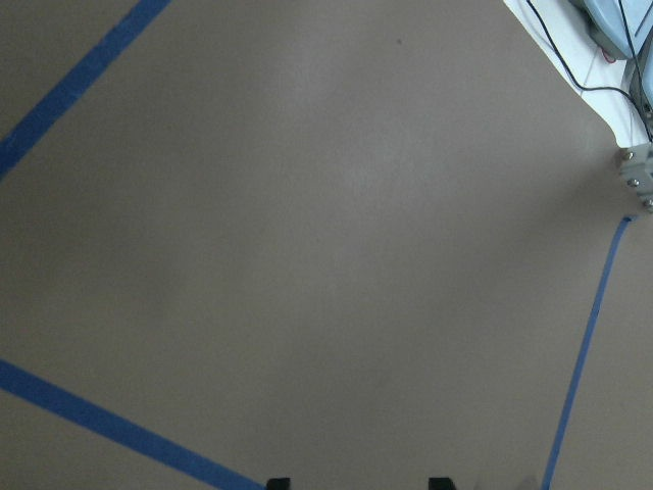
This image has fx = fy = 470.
farther from camera: the point at (79, 162) or the point at (377, 342)? Answer in a sentence.
The point at (377, 342) is deeper.

farther from camera: the point at (21, 375) or the point at (265, 383)? Answer in a sentence.
The point at (265, 383) is deeper.

farther from camera: the point at (252, 191) or the point at (641, 103)? Answer in a sentence.
The point at (641, 103) is deeper.

Let me know the depth of the point at (178, 255). (in cm) Answer in a sentence.
That's 22.3 centimeters.

Tell me how far it is between the point at (641, 103) and the point at (178, 255). (in cm) Answer in a sentence.
It's about 50.0 centimeters.

If you measured straight from the point at (377, 342) to the point at (79, 162) with a ruler, what would you get? (in cm) Answer in a sentence.
I'd say 18.1 centimeters.

